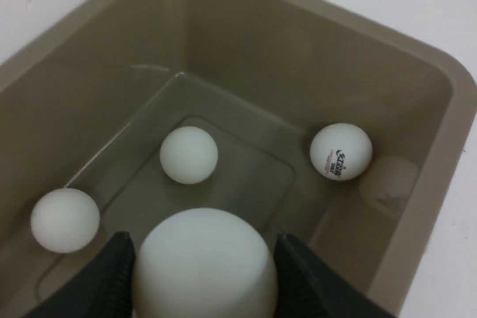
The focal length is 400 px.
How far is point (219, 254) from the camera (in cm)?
10.1
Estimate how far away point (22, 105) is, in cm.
22.4
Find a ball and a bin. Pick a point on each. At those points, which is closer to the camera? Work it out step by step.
Ball: pixel (200, 269), depth ≈ 9.8 cm
Bin: pixel (419, 189), depth ≈ 19.3 cm
Comparison: 9.8 < 19.3
Closer: ball
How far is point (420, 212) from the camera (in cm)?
18.6
